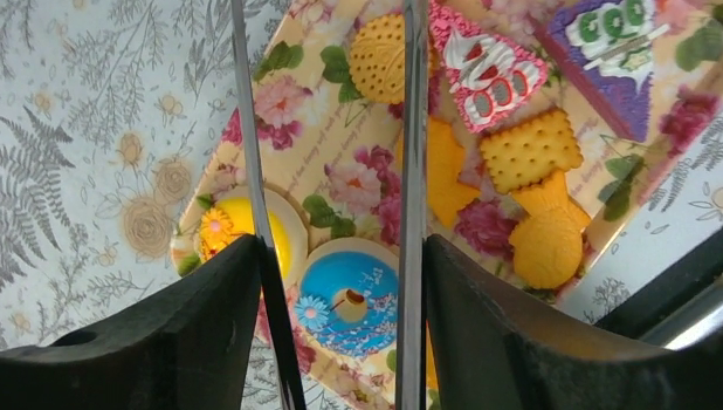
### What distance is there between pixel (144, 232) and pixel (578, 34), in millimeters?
296 millimeters

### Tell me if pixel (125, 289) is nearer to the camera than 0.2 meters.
no

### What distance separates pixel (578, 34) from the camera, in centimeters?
22.4 centimeters

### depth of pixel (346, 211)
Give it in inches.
12.0 inches

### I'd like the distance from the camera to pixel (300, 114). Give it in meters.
0.303 meters

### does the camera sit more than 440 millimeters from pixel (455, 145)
no

